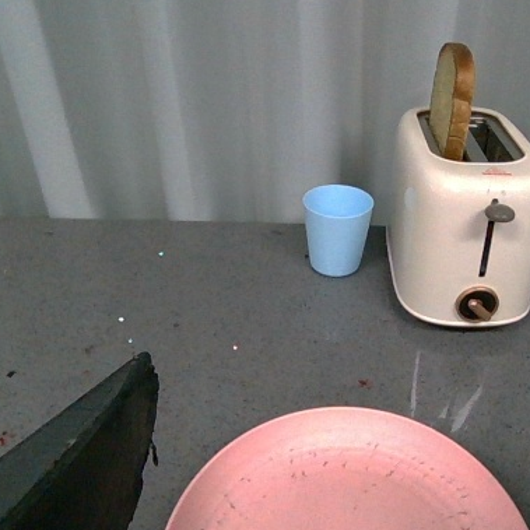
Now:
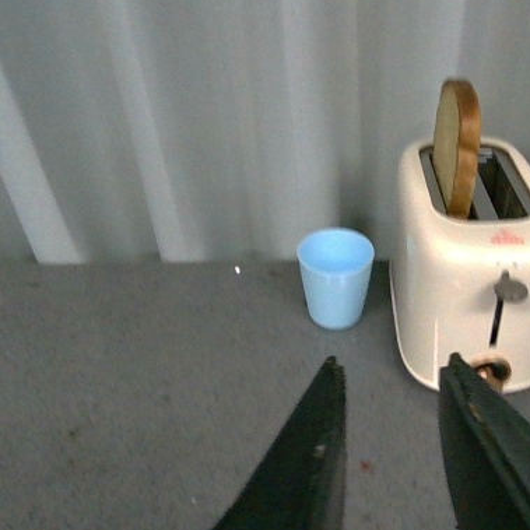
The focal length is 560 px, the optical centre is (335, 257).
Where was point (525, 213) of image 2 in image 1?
[512, 159]
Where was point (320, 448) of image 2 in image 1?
on the gripper
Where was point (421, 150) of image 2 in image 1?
[419, 113]
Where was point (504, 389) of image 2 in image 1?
[493, 321]
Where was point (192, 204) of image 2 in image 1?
[203, 163]
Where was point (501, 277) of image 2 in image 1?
[491, 203]
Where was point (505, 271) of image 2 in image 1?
[495, 199]
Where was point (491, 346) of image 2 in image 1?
[480, 275]
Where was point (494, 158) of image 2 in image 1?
[485, 124]
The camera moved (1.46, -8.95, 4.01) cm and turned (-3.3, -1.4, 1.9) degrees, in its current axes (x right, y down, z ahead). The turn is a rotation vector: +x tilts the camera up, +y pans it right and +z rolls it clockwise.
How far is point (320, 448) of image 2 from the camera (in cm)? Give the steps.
Match in image 1: it moves with the camera, so can't triangulate
Depth by eye ≈ 7.2 cm
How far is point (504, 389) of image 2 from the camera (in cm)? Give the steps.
Match in image 1: (493, 321)
Lens distortion: small
Without the rotation = (493, 321) rotated by (3.3, 1.4, -1.9) degrees = (509, 283)
Shift in y = 283 - 389 = -106 px
Pixels from centre = 283 - 257 = 26 px
Depth = (focal length · move down - pixels from centre · move ahead) / shift = (560 · (-8.95) - 26 · 4.01) / (-106) = (-5012 - 104.26) / (-106) = -5116.26 / (-106) = 48.3 cm
